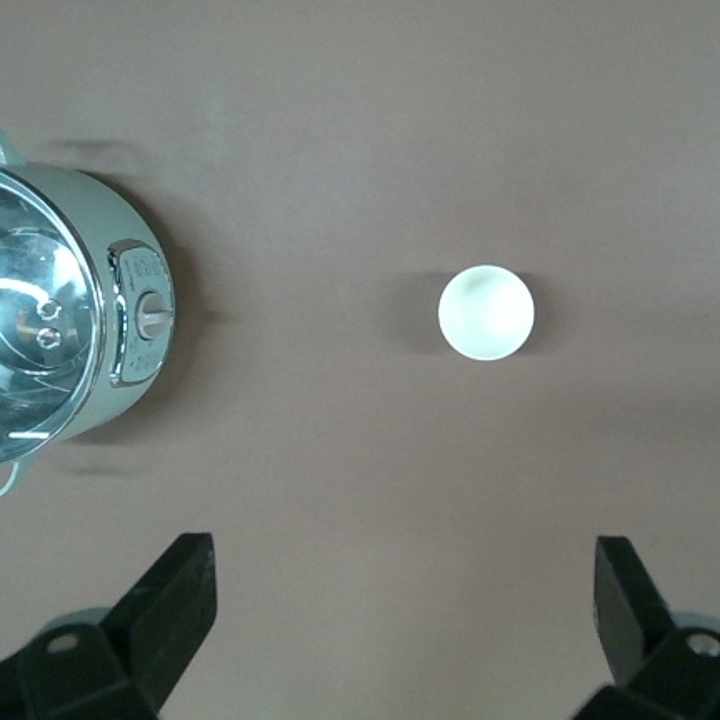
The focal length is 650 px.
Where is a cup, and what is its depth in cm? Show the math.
Position in the image: (485, 312)
Edge pixels: (452, 279), (519, 346)
Size in the image = sqrt((519 - 452)**2 + (346 - 279)**2) = 95 px
Real size ~ 7.8 cm
Depth = focal length * real size / size in the image = 650 * 7.8 / 95 = 53.4 cm
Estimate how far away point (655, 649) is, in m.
0.109
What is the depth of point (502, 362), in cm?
61.3
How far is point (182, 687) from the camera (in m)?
0.675
